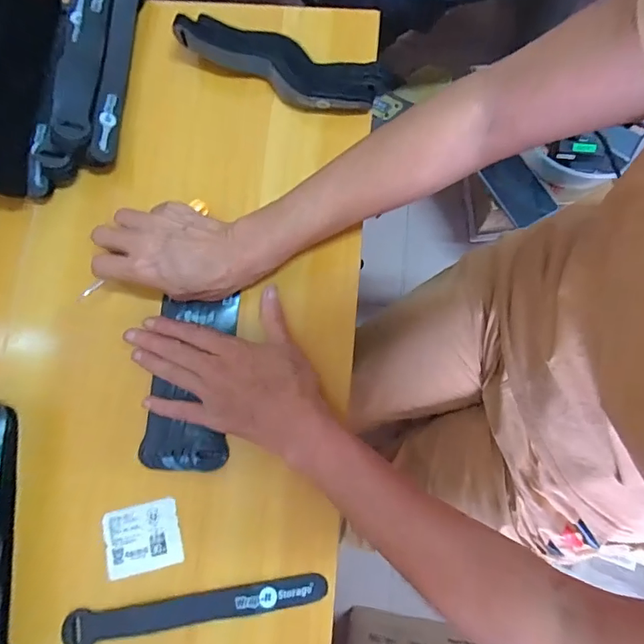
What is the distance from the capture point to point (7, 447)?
39.3 cm

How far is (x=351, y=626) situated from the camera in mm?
735

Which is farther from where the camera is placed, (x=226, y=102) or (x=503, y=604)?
(x=226, y=102)

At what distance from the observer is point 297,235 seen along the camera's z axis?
13.72 inches

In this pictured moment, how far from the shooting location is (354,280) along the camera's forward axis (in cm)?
39.9

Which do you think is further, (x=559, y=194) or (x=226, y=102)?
(x=559, y=194)

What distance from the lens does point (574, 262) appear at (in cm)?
31.7

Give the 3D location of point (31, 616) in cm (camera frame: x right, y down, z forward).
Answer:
(-22.0, 22.4, 37.4)

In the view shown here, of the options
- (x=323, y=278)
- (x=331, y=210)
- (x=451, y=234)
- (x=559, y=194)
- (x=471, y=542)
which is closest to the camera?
(x=471, y=542)

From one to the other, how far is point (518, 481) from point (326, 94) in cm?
40.3

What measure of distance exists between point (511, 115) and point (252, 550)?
0.367 m

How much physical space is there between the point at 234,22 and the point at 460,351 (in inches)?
16.12

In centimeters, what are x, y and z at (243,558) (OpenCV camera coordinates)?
(-5.9, 18.4, 36.7)

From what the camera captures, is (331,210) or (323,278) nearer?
(331,210)

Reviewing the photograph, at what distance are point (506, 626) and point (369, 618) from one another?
1.977 ft

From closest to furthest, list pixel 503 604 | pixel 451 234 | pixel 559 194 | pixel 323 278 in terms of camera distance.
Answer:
pixel 503 604 < pixel 323 278 < pixel 559 194 < pixel 451 234

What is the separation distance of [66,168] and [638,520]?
56.8 cm

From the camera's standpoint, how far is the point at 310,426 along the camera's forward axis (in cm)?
32.0

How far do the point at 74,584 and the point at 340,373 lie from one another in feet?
0.866

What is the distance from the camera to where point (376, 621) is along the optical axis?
0.755 m

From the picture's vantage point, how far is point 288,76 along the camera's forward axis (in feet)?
1.320

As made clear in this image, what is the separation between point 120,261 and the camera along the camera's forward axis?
354mm

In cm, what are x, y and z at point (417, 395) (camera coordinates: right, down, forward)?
(11.0, 8.1, 50.5)
